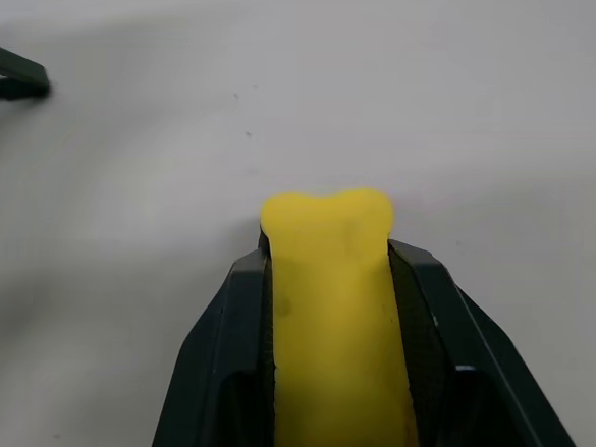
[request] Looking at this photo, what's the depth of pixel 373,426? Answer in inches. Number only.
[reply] 2.9
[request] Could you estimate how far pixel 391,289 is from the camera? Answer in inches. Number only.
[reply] 3.6
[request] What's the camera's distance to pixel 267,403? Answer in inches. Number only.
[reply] 2.6
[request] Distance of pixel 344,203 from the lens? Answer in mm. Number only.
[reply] 104
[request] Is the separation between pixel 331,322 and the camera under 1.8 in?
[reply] nope
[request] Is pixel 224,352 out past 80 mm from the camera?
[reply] nope
